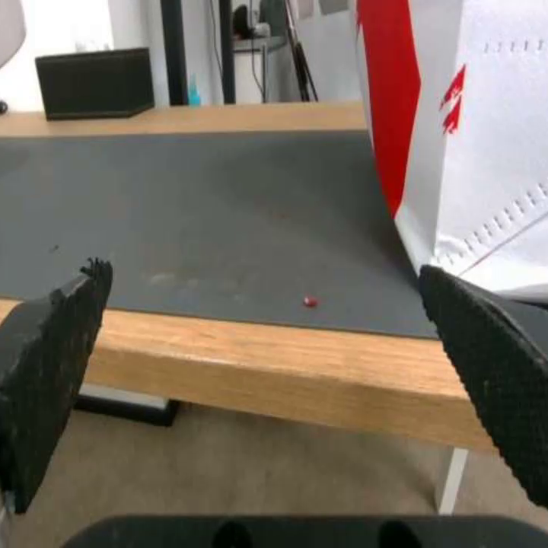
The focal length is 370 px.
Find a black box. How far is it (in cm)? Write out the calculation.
Pixel: (100, 84)
Opposite edges: (41, 90), (151, 81)
Span in the image = sqrt((151 - 41)**2 + (90 - 81)**2) = 110 px
True span ~ 23.0 cm
Distance = focal length * true span / span in the image = 370 * 23.0 / 110 = 77.4 cm
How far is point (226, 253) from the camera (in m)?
0.297
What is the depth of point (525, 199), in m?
0.199
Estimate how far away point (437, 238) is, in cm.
22.0
